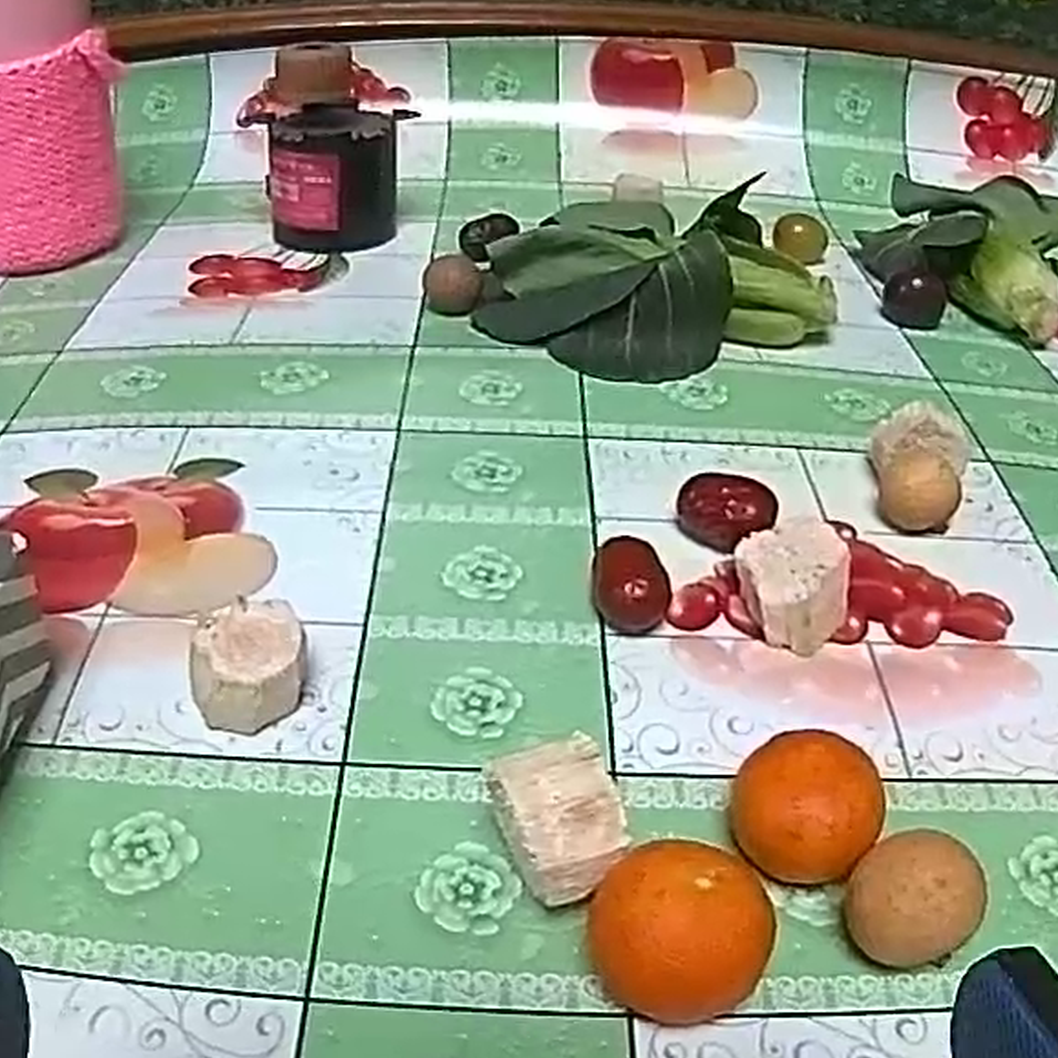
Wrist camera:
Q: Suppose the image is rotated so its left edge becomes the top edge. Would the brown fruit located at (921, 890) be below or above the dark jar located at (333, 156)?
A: below
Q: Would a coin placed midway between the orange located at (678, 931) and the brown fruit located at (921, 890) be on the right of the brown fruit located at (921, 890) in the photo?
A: no
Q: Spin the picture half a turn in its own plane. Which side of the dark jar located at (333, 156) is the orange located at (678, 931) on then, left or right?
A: left
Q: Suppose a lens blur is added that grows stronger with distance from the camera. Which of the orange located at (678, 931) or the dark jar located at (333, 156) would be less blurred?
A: the orange
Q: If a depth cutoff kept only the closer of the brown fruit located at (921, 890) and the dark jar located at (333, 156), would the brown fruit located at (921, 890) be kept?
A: yes
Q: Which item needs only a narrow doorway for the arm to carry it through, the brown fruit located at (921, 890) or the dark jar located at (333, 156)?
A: the brown fruit
